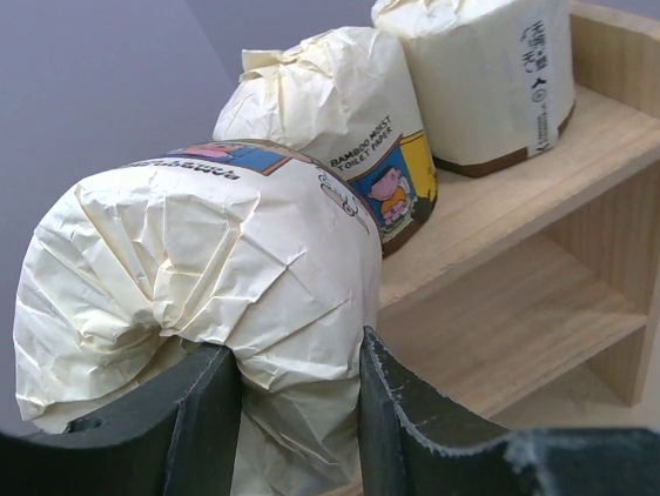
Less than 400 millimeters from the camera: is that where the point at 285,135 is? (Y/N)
Y.
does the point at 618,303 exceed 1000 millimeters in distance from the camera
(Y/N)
N.
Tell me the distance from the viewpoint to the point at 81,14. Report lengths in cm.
49.8 centimeters.
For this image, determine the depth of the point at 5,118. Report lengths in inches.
19.4 inches.
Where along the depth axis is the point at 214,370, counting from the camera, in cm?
9.8 centimeters.
